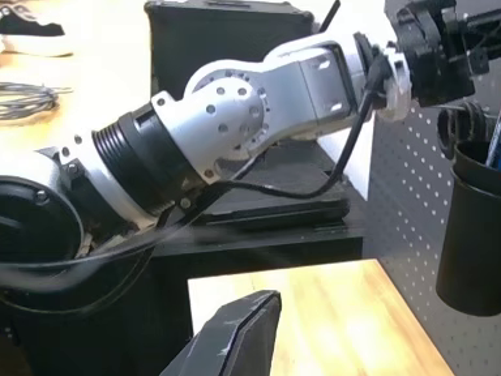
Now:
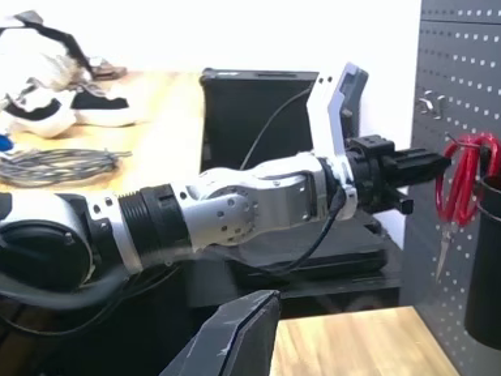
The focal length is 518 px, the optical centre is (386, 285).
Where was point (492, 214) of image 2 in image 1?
[465, 182]
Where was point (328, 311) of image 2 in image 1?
[292, 263]
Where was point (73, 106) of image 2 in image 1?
[0, 30]
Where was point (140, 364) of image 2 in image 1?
[95, 317]
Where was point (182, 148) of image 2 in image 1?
[126, 82]
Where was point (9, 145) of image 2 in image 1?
out of view
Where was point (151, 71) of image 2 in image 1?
out of view
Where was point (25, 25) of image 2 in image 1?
out of view
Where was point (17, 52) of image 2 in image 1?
out of view
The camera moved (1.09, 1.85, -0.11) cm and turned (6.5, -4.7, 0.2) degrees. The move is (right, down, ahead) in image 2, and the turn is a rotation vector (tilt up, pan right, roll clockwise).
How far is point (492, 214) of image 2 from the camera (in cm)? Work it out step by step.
Match in image 1: (465, 182)
Lens distortion: small
Corrected for the turn = (465, 182) rotated by (-6.5, 4.7, -0.2) degrees = (507, 241)
Parallax in y = 241 − 214 = 27 px
Pixels from centre = 241 − 285 = -44 px
Depth = (focal length × move down − pixels from centre × move ahead) / parallax = (518 × 1.85 − (-44) × (-0.11)) / 27 = (958.3 − 4.84) / 27 = 953.46 / 27 = 35.3 cm
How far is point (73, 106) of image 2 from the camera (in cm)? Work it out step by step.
Match in image 1: (0, 30)
Lens distortion: small
Corrected for the turn = (0, 30) rotated by (-6.5, 4.7, -0.2) degrees = (77, 112)
Parallax in y = 112 − 106 = 6 px, too small to triangulate
Estimated depth ≈ 134.0 cm
